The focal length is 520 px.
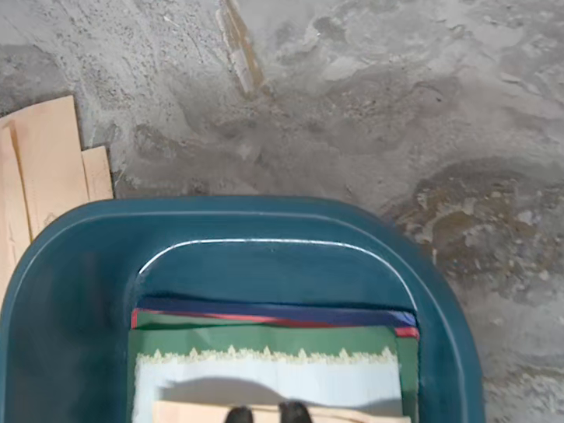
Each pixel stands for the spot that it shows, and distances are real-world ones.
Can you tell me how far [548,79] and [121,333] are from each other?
0.206m

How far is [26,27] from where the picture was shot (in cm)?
27.2

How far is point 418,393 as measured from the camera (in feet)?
0.685

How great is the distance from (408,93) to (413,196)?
39 millimetres

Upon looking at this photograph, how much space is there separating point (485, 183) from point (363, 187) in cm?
4.7

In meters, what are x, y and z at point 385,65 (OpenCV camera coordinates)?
(0.043, -0.058, 0.214)

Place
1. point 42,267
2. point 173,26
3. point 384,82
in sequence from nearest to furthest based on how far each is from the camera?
point 42,267 < point 384,82 < point 173,26

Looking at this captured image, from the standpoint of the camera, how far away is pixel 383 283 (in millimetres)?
214

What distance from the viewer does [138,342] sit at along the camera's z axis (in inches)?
9.32

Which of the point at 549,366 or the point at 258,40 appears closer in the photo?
the point at 549,366

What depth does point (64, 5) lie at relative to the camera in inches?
10.37

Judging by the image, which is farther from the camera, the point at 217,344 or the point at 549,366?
the point at 217,344

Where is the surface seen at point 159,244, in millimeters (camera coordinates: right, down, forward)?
(-53, 12, 228)

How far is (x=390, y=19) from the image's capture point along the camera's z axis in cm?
21.2

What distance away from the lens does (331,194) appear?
224 millimetres

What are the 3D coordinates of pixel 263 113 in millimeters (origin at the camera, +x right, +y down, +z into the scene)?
(-9, -42, 232)

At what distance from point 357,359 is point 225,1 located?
157 mm

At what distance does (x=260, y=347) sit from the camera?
0.222 meters

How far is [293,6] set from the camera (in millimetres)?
225

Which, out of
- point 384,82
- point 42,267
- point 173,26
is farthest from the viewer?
point 173,26

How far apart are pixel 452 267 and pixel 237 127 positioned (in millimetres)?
107

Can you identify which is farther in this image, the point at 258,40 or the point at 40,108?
the point at 40,108

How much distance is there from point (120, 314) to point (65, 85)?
113 millimetres
